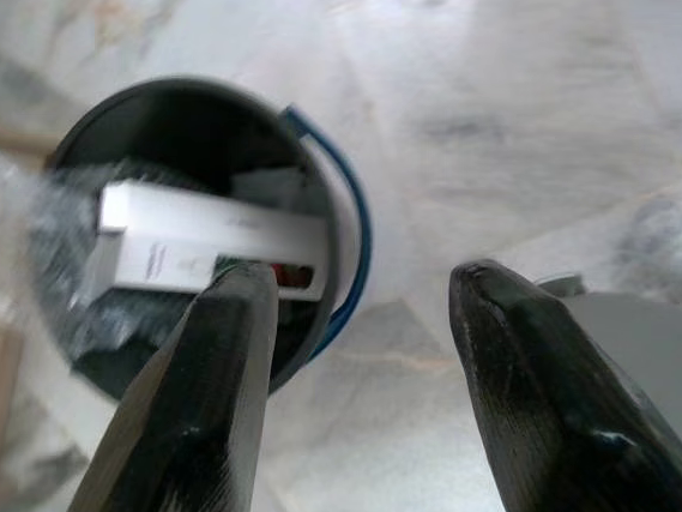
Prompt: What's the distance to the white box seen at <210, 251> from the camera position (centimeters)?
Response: about 51.5 cm

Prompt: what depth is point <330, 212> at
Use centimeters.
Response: about 38.3 cm

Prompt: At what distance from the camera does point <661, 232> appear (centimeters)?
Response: about 57.5 cm

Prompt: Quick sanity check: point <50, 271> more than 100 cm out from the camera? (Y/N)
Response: N

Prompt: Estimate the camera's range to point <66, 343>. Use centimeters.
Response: about 41.9 cm

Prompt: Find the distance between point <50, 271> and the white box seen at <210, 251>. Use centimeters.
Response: about 15.5 cm

